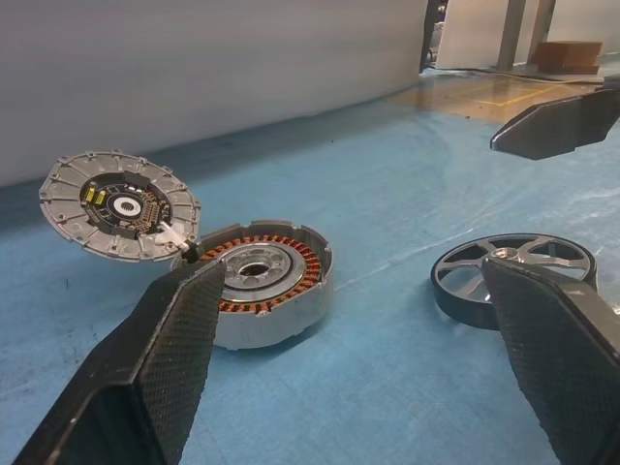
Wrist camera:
- Estimate the camera's range to the point at <214, 426>. I need it in m. Roughly is fine. Return JSON.
- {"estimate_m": 0.17}
- Nearer to camera: the flat round silvery-white lid seen at <121, 203>, or the point at <604, 231>? Return JSON.
- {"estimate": "flat round silvery-white lid seen at <121, 203>"}
- The point at <97, 299> — depth, in m? Roughly is fine. Return JSON.
- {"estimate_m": 0.25}
- Give me the depth of the point at <293, 251>. I need it in m. Roughly is fine. Return JSON.
- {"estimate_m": 0.23}
- How far is the point at <237, 382> from me, looking through this camera, in m? Roughly is fine. Return JSON.
- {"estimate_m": 0.19}
